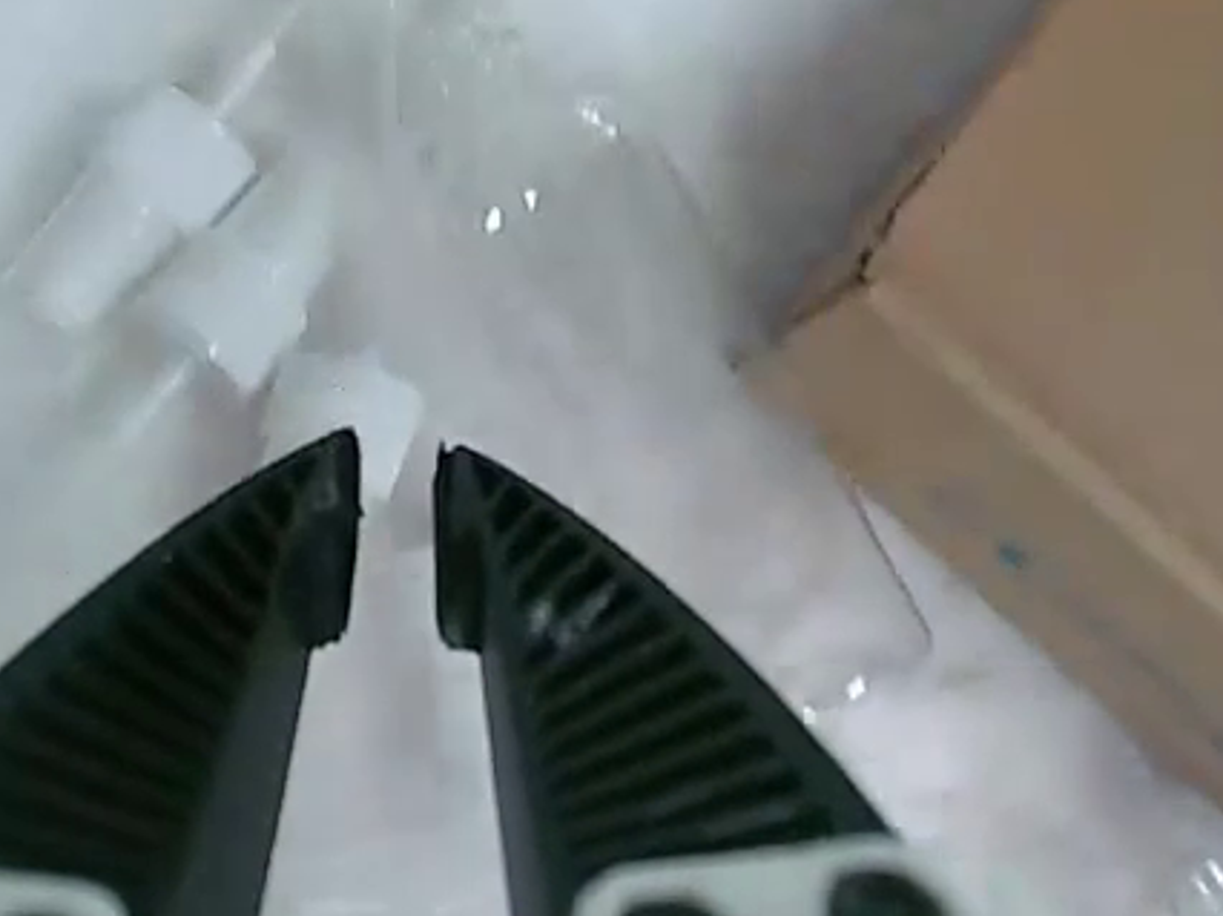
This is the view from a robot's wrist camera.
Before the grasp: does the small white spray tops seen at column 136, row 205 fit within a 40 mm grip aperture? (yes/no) yes
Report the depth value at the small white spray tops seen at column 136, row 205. ~23.4 cm
